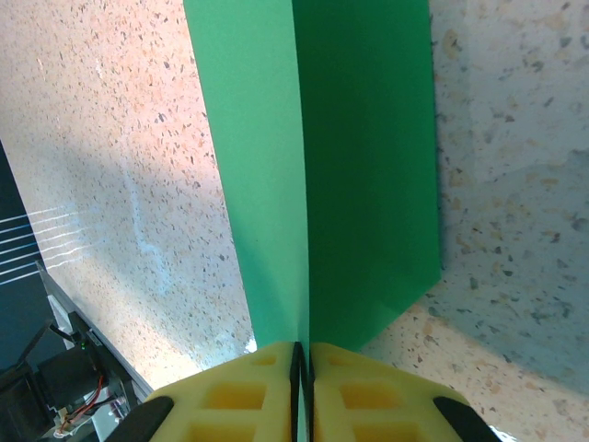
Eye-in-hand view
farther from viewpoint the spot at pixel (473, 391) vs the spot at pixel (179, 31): The spot at pixel (179, 31)
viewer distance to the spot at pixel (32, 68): 12.0 inches
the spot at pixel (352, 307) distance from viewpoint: 3.6 inches
